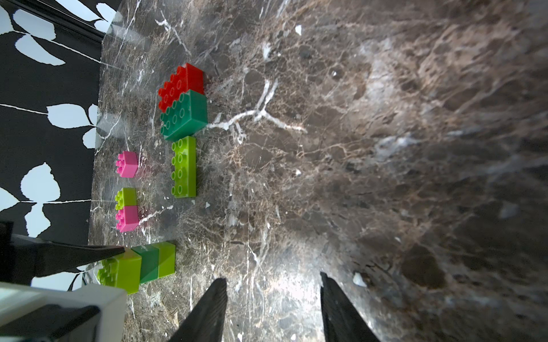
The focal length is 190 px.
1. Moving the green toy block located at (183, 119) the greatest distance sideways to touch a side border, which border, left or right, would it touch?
Right
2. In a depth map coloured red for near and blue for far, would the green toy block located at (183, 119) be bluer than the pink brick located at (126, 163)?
No
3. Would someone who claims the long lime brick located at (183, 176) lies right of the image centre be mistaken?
Yes
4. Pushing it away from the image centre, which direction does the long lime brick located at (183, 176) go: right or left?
Left
